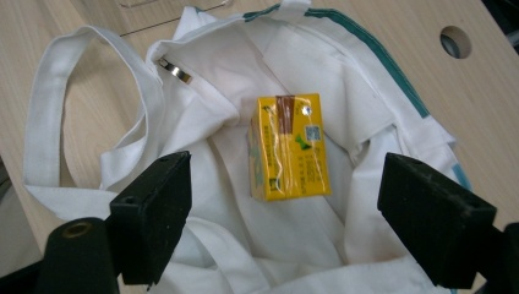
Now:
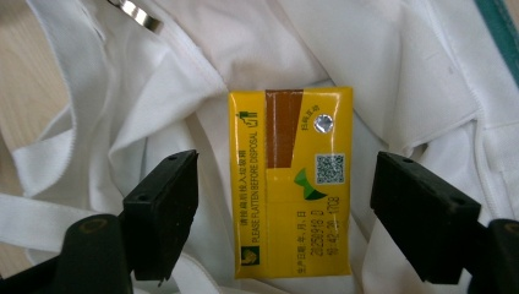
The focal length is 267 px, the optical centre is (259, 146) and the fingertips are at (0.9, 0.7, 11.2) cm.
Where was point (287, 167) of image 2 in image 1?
[290, 133]
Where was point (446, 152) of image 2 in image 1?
[384, 147]
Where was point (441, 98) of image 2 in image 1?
[372, 112]
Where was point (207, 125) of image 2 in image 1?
[220, 146]
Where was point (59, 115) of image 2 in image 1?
[130, 131]
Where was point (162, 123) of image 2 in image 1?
[197, 137]
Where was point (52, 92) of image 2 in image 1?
[106, 126]
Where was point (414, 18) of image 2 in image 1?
[350, 70]
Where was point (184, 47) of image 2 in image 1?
[207, 90]
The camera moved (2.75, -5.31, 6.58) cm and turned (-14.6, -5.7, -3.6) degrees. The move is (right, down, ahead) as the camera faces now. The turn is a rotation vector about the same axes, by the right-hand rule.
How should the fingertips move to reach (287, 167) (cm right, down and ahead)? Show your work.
Same point in image 1: (290, 133)
Lens distortion: small
Without the rotation = (290, 133) rotated by (14.6, 5.7, 3.6) degrees = (323, 65)
Shift in y = 65 - 167 = -102 px
Pixels from centre = 65 - 146 = -81 px
Depth = (focal length × move down - pixels from centre × move ahead) / shift = (267 × (-5.31) - (-81) × 6.58) / (-102) = (-1417.77 - (-532.98)) / (-102) = -884.79 / (-102) = 8.7 cm
Right of the camera = (x - centre x) × depth / focal length = (287 - 259) × 8.7 / 267 = 0.9 cm
Down from the camera = (y - centre y) × depth / focal length = (167 - 146) × 8.7 / 267 = 0.7 cm
From the fingertips = (right, down, depth) - fingertips = (0.9, 0.7, 8.7) - (0.9, 0.7, 11.2) = (0.0, 0.0, -2.5) cm
Would the fingertips close on that exact spot? yes
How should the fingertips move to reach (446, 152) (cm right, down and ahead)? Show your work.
Same point in image 1: (384, 147)
Lens distortion: small
Without the rotation = (384, 147) rotated by (14.6, 5.7, 3.6) degrees = (424, 85)
Shift in y = 85 - 152 = -67 px
Pixels from centre = 85 - 146 = -61 px
Depth = (focal length × move down - pixels from centre × move ahead) / shift = (267 × (-5.31) - (-61) × 6.58) / (-67) = (-1417.77 - (-401.38)) / (-67) = -1016.39 / (-67) = 15.2 cm
Right of the camera ≈ 10.8 cm
Down from the camera ≈ 0.3 cm
From the fingertips = (right, down, depth) - fingertips = (10.8, 0.3, 15.2) - (0.9, 0.7, 11.2) = (9.9, -0.4, 4.0) cm
Would the fingertips close on that exact spot? no
